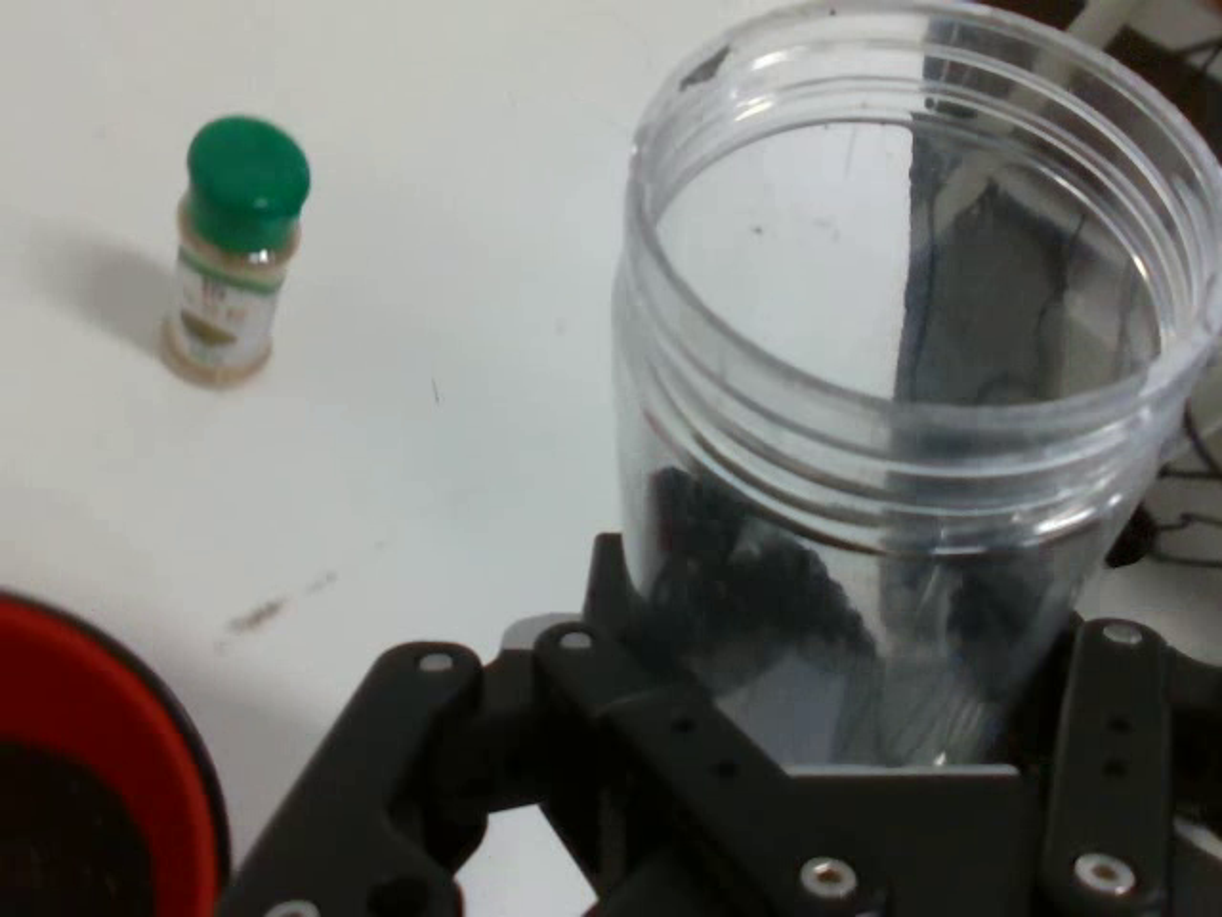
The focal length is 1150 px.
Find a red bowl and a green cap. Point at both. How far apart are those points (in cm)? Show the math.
Red bowl: at (83, 702), depth ≈ 31.8 cm
Green cap: at (249, 170), depth ≈ 35.4 cm
Gap in the image plane ≈ 15.8 cm
Depth gap = 35.4 − 31.8 = 3.6 cm
Straight-line distance = √(gap in the image plane² + depth gap²) = √(15.8² + 3.6²) = 16.2 cm
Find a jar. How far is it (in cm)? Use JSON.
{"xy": [239, 234], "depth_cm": 36.0}
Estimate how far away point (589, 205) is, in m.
0.541
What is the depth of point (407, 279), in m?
0.486
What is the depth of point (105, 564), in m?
0.384
